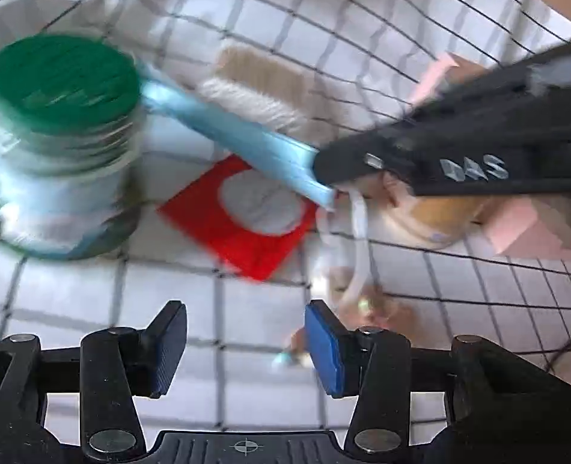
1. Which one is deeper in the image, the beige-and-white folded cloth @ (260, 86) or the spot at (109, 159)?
the beige-and-white folded cloth @ (260, 86)
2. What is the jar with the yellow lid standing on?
The jar's lid is green rather than yellow, and it stands on a white surface with dark grid lines.
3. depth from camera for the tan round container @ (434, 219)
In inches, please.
roughly 10.7 inches
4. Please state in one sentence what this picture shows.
The picture shows a gripper's view of assorted objects, including a green-topped jar and a flat red item, on a white surface with a dark grid pattern.
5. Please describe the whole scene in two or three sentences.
Several objects lie on a white surface marked with dark grid lines, including a jar with a green top, a flat red item with a pale round patch, and a tan rounded object. A long black object and a light blue strip extend across the upper part of the view. The black and blue fingers of a gripper are visible along the bottom edge.
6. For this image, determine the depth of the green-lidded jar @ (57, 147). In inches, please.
roughly 5.1 inches
